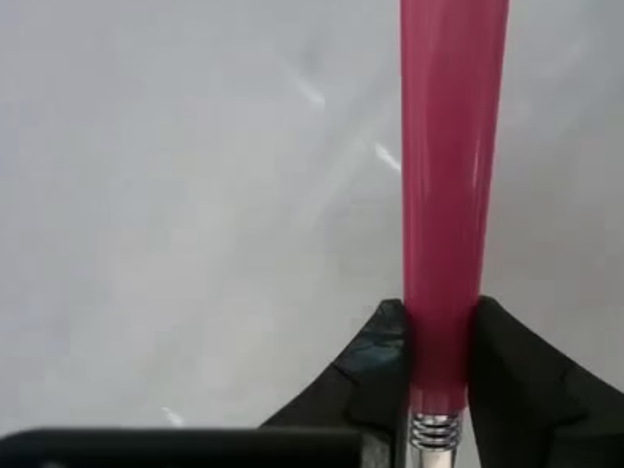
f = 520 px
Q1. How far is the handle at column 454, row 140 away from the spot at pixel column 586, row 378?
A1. The distance of the handle at column 454, row 140 from the spot at pixel column 586, row 378 is about 0.039 m.

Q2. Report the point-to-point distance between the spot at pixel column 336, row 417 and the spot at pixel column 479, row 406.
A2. The segment joining the spot at pixel column 336, row 417 and the spot at pixel column 479, row 406 has a length of 0.033 m.

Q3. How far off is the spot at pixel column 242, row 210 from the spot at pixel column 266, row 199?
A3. Measured in 3D, the distance from the spot at pixel column 266, row 199 to the spot at pixel column 242, row 210 is 0.010 m.

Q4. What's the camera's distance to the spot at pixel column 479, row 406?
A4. Along the camera's viewing axis, the spot at pixel column 479, row 406 is 0.082 m out.

